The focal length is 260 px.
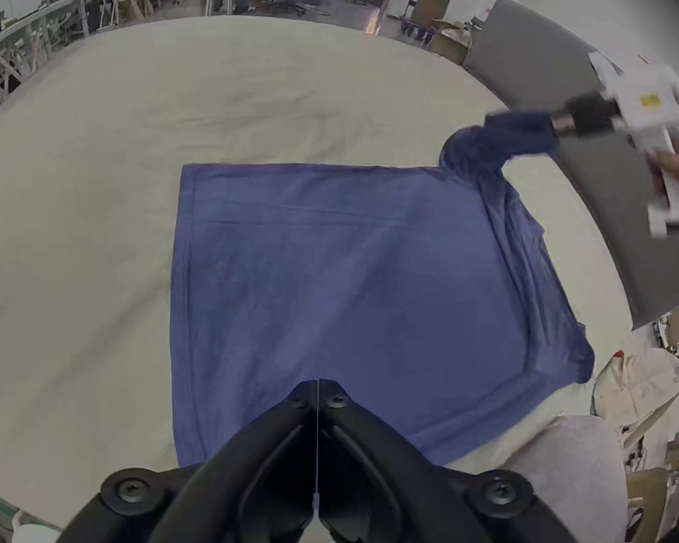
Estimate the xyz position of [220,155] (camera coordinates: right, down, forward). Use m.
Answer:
(-0.149, -0.148, 0.291)

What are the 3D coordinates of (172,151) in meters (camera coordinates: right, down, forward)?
(-0.214, -0.156, 0.274)

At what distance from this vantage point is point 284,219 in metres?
0.27

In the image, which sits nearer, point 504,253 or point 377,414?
point 377,414

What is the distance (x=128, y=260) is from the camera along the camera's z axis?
203mm

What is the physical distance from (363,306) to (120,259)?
24.6cm

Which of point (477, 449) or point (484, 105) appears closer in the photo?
point (477, 449)

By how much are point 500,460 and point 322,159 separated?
0.45 metres

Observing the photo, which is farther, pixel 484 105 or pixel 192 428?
pixel 484 105

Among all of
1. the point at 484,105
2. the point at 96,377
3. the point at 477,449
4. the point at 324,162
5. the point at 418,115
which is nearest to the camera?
the point at 96,377

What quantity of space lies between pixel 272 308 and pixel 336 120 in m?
0.33

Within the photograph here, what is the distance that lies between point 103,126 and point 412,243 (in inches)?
19.77

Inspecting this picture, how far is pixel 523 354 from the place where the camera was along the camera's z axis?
0.966ft

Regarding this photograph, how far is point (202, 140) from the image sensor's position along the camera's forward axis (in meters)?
0.30

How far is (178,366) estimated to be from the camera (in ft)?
0.59

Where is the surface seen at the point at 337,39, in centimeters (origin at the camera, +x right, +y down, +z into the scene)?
(1.5, -80.3, 68.6)

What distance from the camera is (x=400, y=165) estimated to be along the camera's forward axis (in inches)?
14.82

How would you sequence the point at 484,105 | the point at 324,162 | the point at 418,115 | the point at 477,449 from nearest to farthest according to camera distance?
the point at 477,449
the point at 324,162
the point at 418,115
the point at 484,105

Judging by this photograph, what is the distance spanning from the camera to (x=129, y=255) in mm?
205

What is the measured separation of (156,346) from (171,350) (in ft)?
0.05

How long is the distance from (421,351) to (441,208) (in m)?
0.21

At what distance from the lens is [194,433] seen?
6.34 inches

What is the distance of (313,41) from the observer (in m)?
0.61
